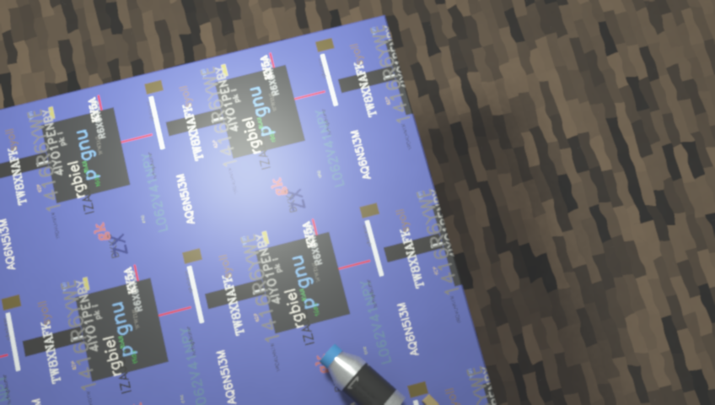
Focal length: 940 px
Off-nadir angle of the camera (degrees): 12
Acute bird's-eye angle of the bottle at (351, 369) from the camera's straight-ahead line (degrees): 49
